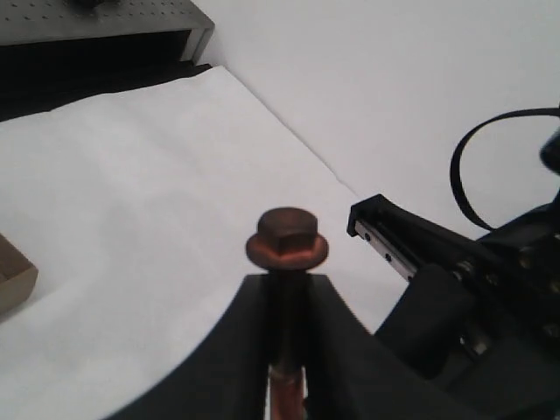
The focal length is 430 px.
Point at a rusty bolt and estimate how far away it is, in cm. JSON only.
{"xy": [286, 242], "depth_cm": 9.6}
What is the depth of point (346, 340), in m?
0.082
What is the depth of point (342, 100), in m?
0.746
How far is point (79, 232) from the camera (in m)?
0.460
